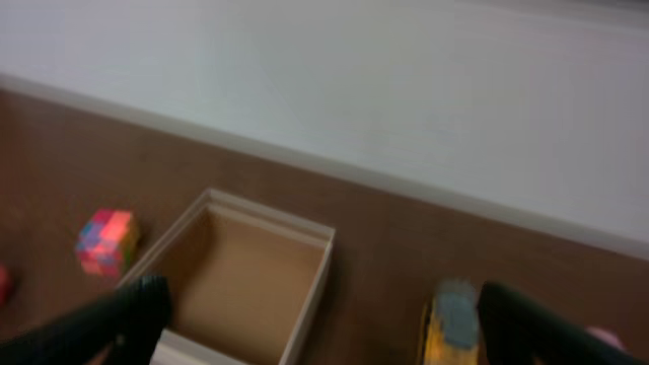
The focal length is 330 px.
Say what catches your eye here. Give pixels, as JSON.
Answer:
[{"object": "container", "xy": [309, 289]}]

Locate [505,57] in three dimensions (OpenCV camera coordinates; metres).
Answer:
(0.273, -0.184, 0.484)

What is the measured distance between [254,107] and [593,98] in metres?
0.574

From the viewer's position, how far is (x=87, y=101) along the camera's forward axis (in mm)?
803

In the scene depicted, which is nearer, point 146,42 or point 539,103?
point 539,103

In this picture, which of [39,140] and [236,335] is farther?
[39,140]

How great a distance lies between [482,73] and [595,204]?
0.323m

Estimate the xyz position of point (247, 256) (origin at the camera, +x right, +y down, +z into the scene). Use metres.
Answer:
(-0.112, 0.114, 0.499)

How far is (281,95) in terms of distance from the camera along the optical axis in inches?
25.08

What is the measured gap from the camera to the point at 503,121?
0.539 meters

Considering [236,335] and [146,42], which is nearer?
[236,335]

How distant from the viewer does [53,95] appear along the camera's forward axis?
81.1 cm

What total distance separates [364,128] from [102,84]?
628 millimetres

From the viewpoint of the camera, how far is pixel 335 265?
50.4 cm

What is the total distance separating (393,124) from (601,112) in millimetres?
310

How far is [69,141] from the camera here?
0.675 meters

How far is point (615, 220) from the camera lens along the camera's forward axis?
58.4 centimetres

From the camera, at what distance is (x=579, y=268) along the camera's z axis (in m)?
0.548
